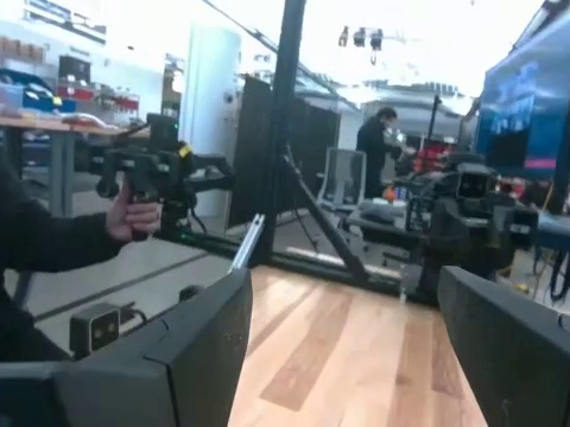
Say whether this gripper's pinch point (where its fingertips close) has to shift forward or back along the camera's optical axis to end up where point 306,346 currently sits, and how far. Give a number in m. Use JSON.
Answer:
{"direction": "forward", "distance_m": 0.417}

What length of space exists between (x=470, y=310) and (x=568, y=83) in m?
1.081

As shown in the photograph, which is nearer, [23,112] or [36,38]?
[23,112]

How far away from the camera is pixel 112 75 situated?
176.77 inches

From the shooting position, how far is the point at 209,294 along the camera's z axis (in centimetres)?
8.8

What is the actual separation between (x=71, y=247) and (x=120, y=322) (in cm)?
34.5

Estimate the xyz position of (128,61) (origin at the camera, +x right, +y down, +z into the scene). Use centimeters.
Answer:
(-178.9, -175.6, 454.4)

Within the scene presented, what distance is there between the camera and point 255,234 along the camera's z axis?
80.5 centimetres

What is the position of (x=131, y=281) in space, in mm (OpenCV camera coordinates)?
(-1039, 464, 2676)

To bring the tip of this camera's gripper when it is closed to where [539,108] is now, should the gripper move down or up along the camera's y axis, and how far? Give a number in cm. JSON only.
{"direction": "up", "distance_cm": 30.6}

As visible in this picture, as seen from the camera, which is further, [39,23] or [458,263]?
[39,23]

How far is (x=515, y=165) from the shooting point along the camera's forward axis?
1.082 metres

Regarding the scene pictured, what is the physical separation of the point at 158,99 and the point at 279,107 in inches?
172.47

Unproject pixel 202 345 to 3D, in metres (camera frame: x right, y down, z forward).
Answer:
(-0.015, 0.024, 0.070)

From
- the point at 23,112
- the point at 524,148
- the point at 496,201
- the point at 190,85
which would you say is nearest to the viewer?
the point at 496,201

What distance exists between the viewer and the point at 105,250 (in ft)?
2.552

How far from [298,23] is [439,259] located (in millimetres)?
536

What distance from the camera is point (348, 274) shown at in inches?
31.22

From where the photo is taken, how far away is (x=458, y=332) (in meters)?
0.092

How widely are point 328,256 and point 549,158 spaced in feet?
1.988

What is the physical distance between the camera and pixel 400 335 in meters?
0.592

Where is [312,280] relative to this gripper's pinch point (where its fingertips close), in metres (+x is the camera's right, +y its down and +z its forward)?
(0.041, 0.119, 0.683)

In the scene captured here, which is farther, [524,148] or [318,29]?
[318,29]

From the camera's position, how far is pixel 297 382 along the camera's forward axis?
44.4 cm

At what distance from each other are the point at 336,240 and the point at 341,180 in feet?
10.128

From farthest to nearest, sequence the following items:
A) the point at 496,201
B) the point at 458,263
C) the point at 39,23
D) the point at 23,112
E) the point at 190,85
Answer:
the point at 39,23 > the point at 190,85 > the point at 23,112 > the point at 458,263 > the point at 496,201

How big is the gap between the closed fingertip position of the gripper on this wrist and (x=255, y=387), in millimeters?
365
